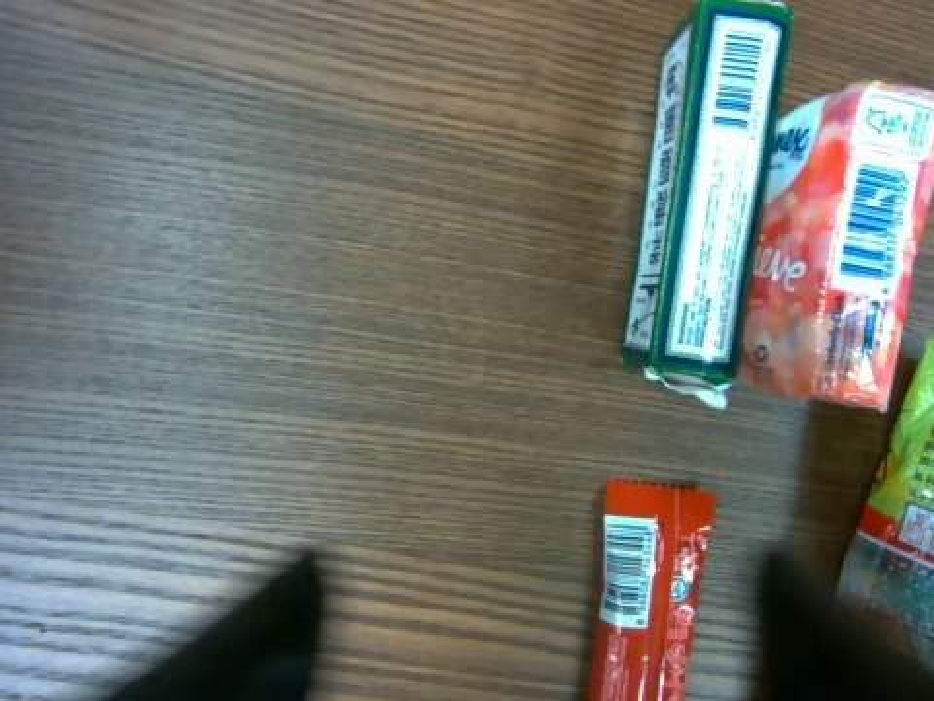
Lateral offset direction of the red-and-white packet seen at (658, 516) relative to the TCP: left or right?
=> right
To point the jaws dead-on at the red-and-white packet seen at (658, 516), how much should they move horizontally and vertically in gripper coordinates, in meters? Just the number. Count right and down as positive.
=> 0.035, 0.057
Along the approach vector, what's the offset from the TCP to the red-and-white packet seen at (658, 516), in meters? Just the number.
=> 0.080
